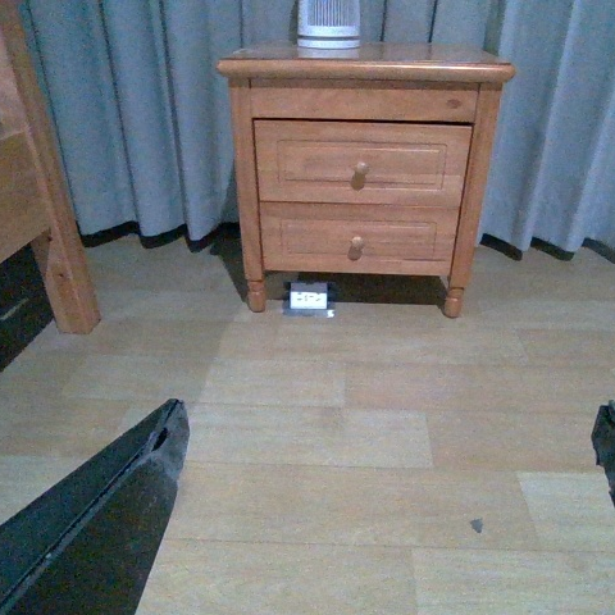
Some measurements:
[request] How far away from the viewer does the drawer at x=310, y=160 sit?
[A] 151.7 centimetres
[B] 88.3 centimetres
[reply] [B]
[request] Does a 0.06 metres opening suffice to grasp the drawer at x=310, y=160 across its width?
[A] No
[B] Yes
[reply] [A]
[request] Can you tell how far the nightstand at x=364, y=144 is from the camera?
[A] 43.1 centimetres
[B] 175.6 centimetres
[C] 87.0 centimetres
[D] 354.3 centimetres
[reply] [C]
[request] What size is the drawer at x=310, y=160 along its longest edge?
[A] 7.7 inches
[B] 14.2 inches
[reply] [B]
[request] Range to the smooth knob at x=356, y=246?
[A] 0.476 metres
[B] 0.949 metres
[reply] [B]
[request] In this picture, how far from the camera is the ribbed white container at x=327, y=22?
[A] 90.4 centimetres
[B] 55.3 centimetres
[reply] [A]
